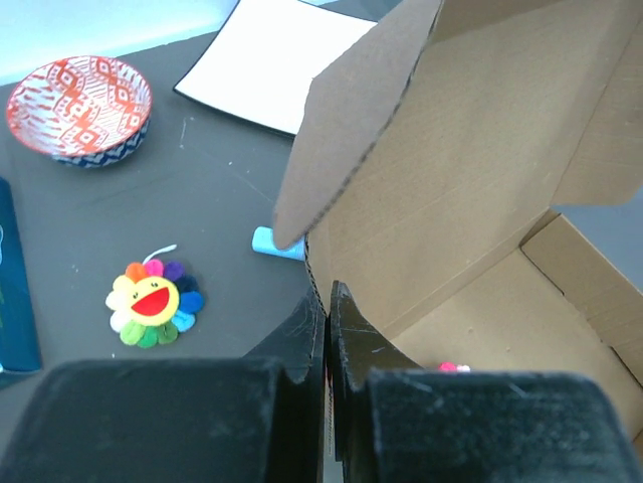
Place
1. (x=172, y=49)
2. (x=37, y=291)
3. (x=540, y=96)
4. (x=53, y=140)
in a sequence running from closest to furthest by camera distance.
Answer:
(x=540, y=96), (x=37, y=291), (x=53, y=140), (x=172, y=49)

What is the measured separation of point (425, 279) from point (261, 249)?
6.02 inches

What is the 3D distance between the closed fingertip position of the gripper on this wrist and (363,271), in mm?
47

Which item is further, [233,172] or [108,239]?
[233,172]

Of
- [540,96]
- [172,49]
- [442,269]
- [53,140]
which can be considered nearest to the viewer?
[540,96]

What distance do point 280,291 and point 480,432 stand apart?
322 millimetres

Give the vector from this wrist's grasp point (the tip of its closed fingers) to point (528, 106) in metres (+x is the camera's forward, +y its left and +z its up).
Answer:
(0.054, -0.105, 0.090)

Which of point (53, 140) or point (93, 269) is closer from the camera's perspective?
point (93, 269)

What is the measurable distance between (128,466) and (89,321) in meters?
0.341

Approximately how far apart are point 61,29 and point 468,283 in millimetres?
502

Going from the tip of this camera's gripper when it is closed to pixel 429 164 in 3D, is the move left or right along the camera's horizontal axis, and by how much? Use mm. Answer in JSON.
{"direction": "right", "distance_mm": 46}

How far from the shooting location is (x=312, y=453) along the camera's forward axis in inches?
2.55

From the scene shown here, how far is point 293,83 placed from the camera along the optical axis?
0.442m

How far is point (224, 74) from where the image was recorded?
0.430 m

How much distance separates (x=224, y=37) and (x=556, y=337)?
18.65 inches

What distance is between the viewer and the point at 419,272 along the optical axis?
9.63 inches

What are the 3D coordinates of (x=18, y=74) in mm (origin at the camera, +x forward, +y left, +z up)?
(423, 336, 182)

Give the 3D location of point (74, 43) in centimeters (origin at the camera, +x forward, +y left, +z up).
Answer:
(43.9, 28.5, 22.4)

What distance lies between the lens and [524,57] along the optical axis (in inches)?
7.00

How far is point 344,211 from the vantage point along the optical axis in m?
0.157

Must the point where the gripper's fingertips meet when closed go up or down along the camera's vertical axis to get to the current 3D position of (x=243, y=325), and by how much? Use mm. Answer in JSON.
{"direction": "down", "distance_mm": 51}

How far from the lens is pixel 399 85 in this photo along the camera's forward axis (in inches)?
3.24

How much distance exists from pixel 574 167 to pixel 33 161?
0.478m

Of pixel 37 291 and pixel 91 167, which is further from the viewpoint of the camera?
pixel 91 167

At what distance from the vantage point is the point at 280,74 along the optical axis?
1.459 ft

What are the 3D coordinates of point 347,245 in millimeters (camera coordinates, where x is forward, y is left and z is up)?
(171, -9, -1)

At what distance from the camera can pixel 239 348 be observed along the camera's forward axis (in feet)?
1.052
